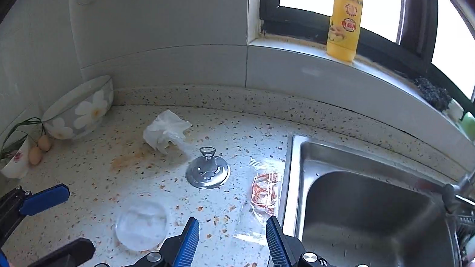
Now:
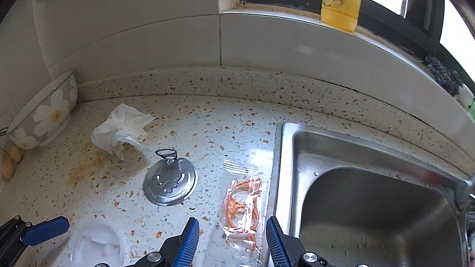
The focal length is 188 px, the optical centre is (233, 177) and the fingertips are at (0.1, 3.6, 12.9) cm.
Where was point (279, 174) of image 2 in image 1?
[290, 172]
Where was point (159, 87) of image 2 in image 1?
[192, 100]
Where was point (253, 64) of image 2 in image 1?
[271, 87]
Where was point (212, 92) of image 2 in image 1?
[237, 108]
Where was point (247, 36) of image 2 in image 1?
[267, 65]
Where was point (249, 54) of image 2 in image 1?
[268, 79]
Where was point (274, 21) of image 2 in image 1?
[288, 54]
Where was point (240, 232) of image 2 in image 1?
[263, 206]
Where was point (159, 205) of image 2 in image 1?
[200, 188]
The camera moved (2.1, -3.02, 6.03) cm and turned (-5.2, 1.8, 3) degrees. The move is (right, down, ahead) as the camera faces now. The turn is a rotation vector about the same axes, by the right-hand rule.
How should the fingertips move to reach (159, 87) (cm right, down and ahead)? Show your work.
Same point in image 1: (192, 100)
Lens distortion: too large to triangulate
Depth ≈ 26.4 cm
Right of the camera ≈ -12.2 cm
Down from the camera ≈ -14.8 cm
Offset = (right, down, depth) - fingertips = (-12.2, -14.8, 26.4) - (0.1, 3.6, 12.9) = (-12.3, -18.4, 13.5) cm
Is that point where the fingertips would close? no
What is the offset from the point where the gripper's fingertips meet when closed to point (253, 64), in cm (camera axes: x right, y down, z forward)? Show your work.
Same point in image 1: (271, 87)
Lens distortion: too large to triangulate
Depth ≈ 22.0 cm
Right of the camera ≈ 2.7 cm
Down from the camera ≈ -15.4 cm
Offset = (right, down, depth) - fingertips = (2.7, -15.4, 22.0) - (0.1, 3.6, 12.9) = (2.6, -19.0, 9.1) cm
Is that point where the fingertips would close? no
